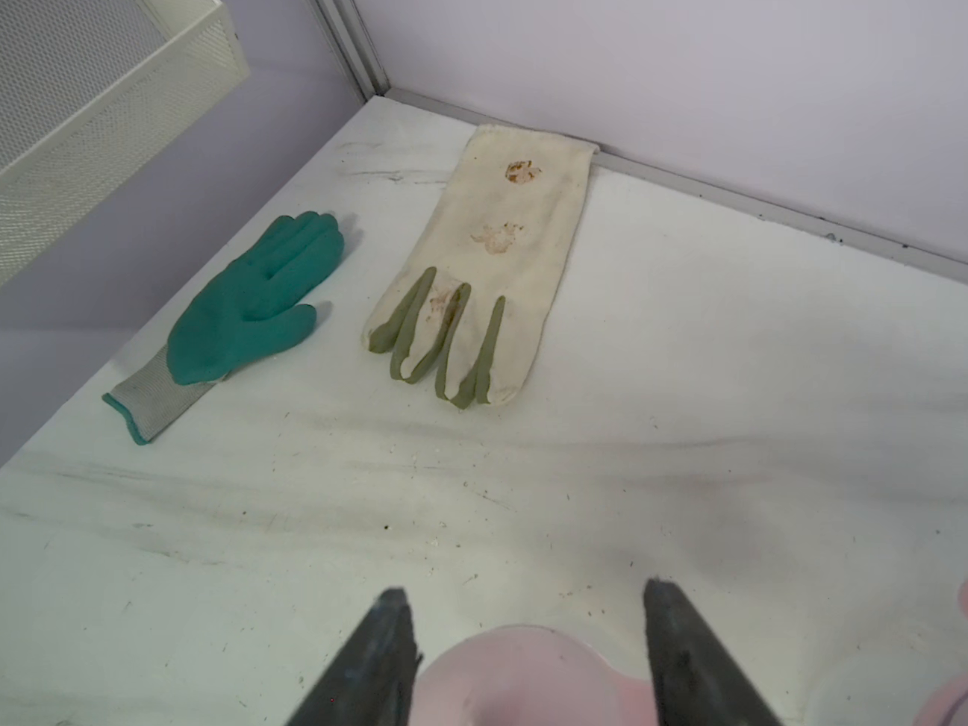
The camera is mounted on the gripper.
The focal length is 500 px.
I need the distance between the fingertips and the teal glove at (251, 301).
Answer:
Around 0.411 m, I'd say.
I need the distance between the fingertips and the stained cream glove at (491, 262).
Answer:
Around 0.326 m, I'd say.
